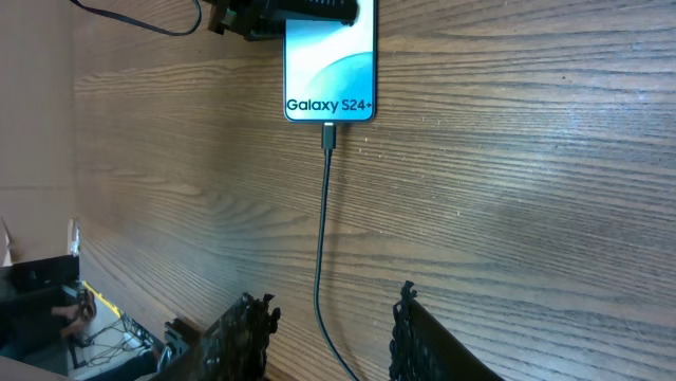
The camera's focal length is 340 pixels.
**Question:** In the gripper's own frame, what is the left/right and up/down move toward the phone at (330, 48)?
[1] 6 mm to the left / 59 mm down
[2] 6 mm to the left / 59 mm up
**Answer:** [2] 6 mm to the left / 59 mm up

